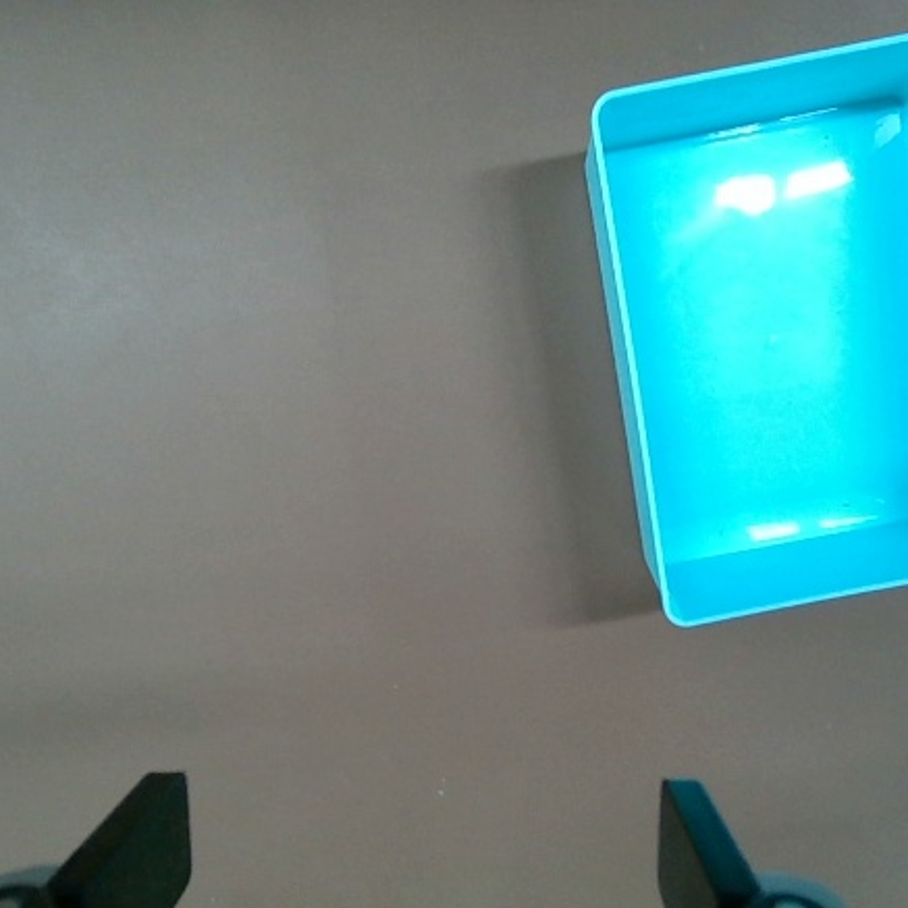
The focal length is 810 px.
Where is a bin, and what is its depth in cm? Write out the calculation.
Pixel: (636, 416)
Edges: (793, 57), (876, 591)
Size in the image = √((876 - 793)² + (591 - 57)²) = 540 px
Actual size ≈ 33.0 cm
Distance from the camera = focal length × actual size / size in the image = 810 × 33.0 / 540 = 49.5 cm
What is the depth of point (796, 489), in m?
0.602
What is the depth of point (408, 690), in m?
0.628
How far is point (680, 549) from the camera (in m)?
0.610
